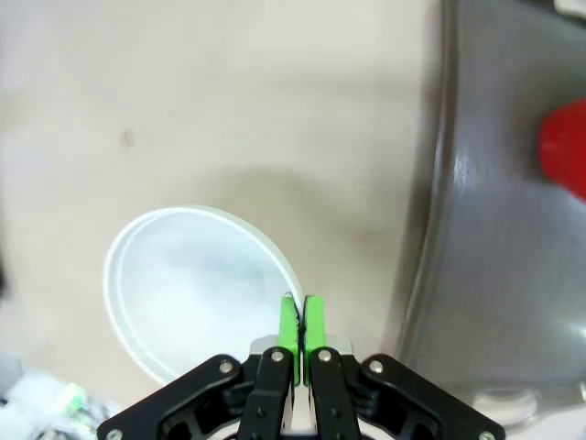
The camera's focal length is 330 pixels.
> Is the surface at (x=260, y=280) or is the surface at (x=453, y=244) the farther one from the camera?
surface at (x=453, y=244)
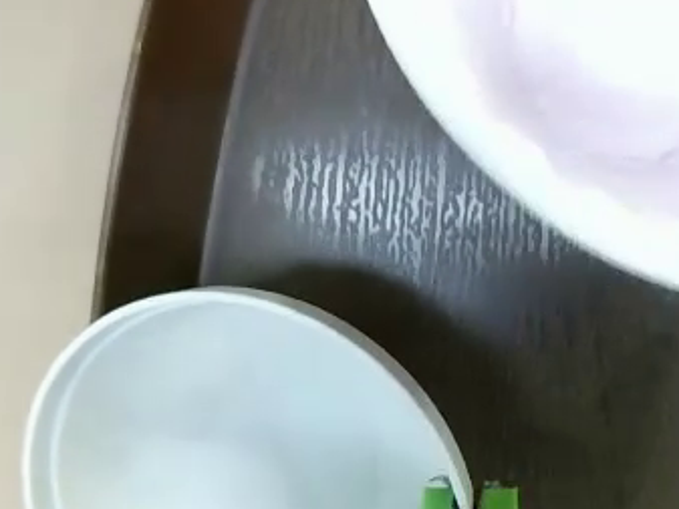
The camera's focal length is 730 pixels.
> Is the surface at (x=146, y=55) or is the surface at (x=47, y=137) the farther one from the camera?
surface at (x=47, y=137)
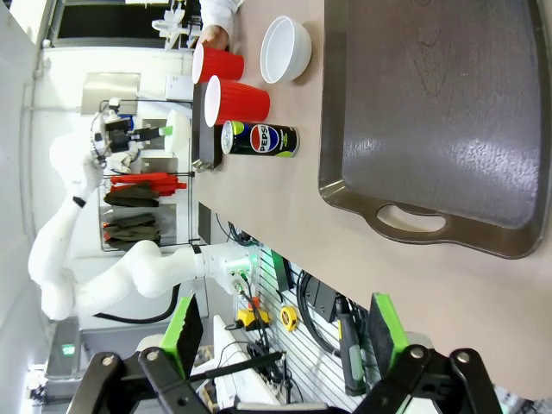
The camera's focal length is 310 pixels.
> Is the surface at (x=334, y=339) or is the surface at (x=457, y=214) the farther one from the camera?
surface at (x=334, y=339)
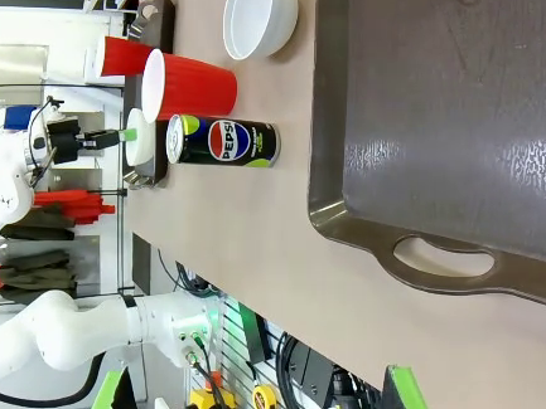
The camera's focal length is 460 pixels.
> Is the surface at (x=293, y=136) or is the surface at (x=81, y=96) the farther one from the camera?
surface at (x=81, y=96)
